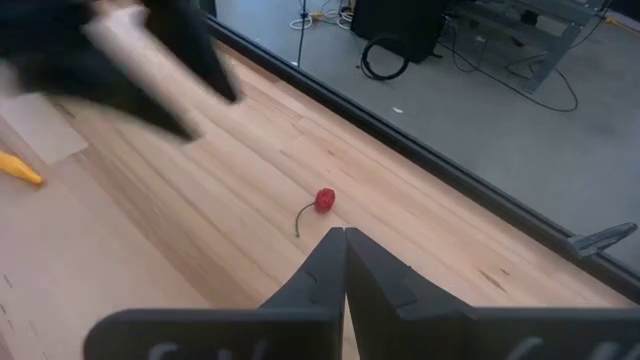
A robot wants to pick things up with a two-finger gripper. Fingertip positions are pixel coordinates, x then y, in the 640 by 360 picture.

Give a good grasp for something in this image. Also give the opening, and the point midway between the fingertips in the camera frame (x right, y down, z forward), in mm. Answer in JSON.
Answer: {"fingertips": [[305, 198], [342, 209]], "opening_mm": 40, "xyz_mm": [7, 23, 338]}

